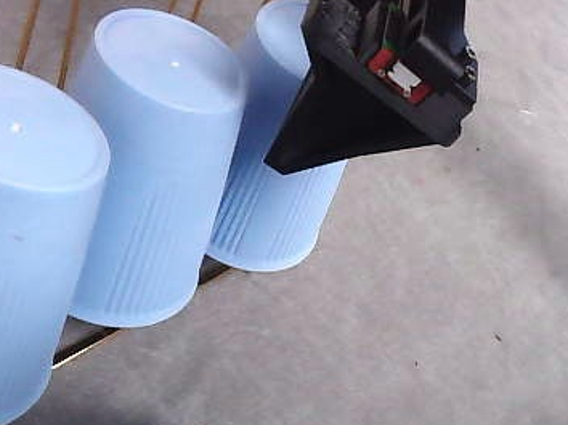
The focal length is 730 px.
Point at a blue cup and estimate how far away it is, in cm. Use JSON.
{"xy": [159, 82], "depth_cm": 25.2}
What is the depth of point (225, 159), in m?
0.28
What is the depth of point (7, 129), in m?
0.21
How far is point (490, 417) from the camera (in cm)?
45.1
